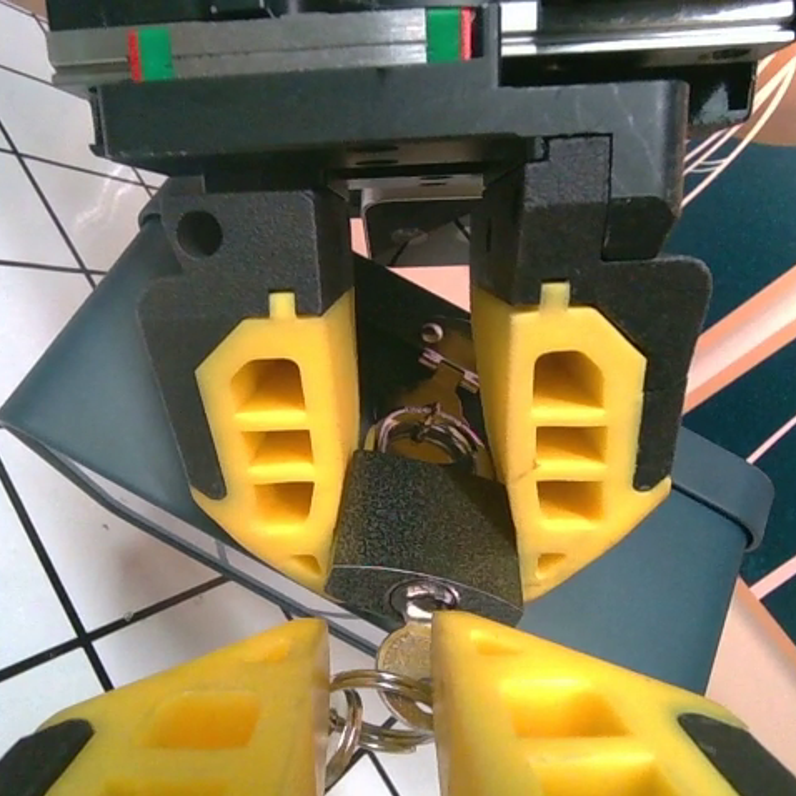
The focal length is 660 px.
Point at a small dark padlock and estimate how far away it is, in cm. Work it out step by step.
Position in the image: (427, 530)
Edge pixels: (336, 530), (517, 564)
Span in pixels = √((517 - 336)² + (564 - 530)²) = 184 px
Actual span ≈ 3.0 cm
Depth = focal length × actual span / span in pixels = 660 × 3.0 / 184 = 10.8 cm
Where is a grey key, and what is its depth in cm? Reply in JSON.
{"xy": [410, 638], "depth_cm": 10.0}
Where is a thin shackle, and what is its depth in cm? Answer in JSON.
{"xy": [415, 430], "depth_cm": 12.7}
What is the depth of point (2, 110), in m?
0.43
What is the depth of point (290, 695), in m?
0.07
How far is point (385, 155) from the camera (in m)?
0.08
